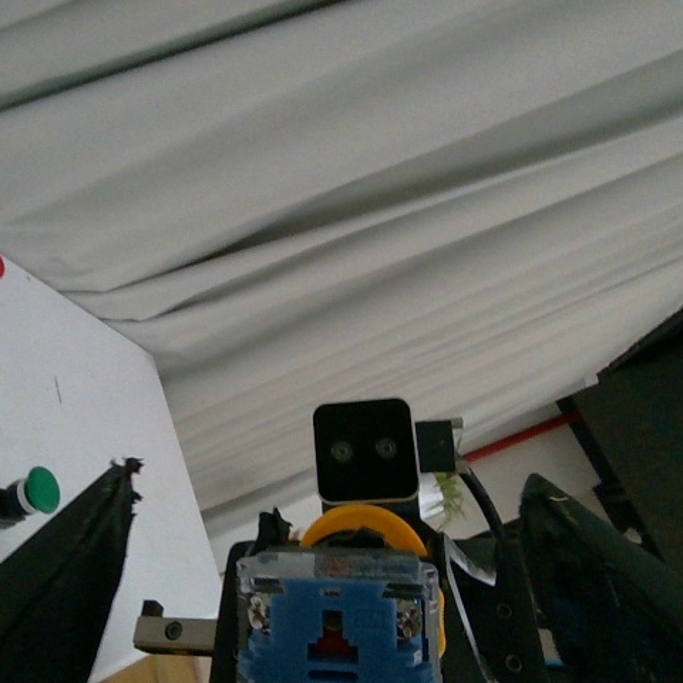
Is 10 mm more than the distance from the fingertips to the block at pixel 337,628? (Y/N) N
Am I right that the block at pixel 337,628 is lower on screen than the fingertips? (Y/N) Y
